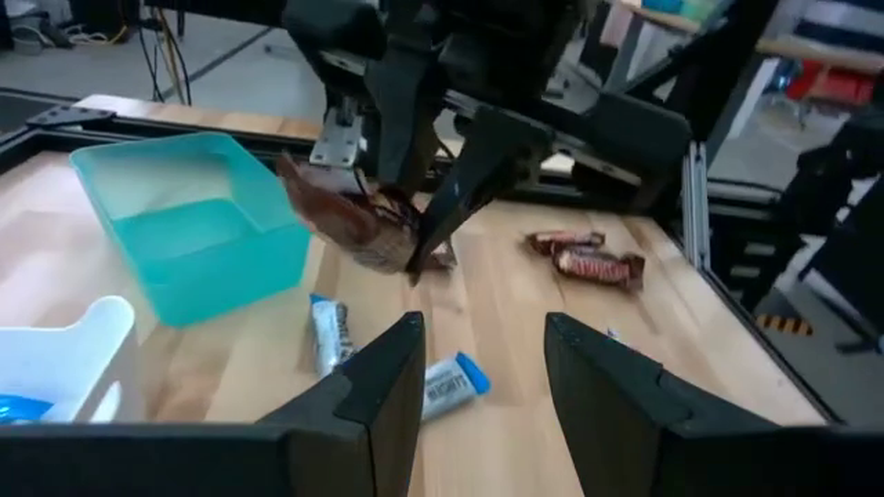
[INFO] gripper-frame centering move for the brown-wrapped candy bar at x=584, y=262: right 12.5cm, then down 10.4cm
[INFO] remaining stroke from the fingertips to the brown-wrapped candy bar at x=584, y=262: 31.4cm
